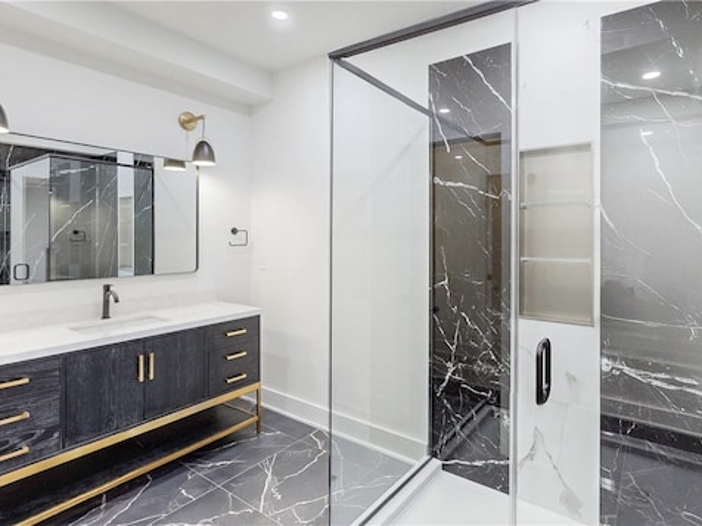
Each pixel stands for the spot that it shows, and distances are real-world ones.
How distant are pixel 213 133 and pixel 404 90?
1586 mm

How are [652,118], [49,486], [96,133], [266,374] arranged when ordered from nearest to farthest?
[652,118] < [49,486] < [96,133] < [266,374]

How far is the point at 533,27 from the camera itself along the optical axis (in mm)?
2042

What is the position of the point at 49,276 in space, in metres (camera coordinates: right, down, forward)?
(-1.70, 0.08, 2.43)

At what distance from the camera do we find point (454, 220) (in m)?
2.29

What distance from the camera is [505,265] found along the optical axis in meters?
2.10

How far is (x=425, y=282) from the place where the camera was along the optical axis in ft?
7.73

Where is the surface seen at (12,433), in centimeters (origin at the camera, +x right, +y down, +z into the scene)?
(-144, 73, 183)

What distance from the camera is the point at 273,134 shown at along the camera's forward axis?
3.32m

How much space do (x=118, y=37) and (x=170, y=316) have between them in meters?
1.63

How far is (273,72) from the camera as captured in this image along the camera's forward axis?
327 cm

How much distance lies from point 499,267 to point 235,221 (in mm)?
2110

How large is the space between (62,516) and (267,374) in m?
1.58

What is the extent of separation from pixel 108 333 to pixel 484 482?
6.81 feet

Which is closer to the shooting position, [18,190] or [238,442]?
[18,190]

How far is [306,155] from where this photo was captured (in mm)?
3105

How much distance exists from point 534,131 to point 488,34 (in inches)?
23.4

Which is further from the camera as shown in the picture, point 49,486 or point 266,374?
point 266,374

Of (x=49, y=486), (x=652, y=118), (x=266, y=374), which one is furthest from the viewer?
(x=266, y=374)

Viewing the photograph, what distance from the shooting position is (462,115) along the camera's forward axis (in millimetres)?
2268

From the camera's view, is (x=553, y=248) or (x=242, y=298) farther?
(x=242, y=298)

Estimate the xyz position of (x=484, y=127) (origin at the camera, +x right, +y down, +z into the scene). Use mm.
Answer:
(675, -686, 2168)

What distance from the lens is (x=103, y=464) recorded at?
7.68 feet
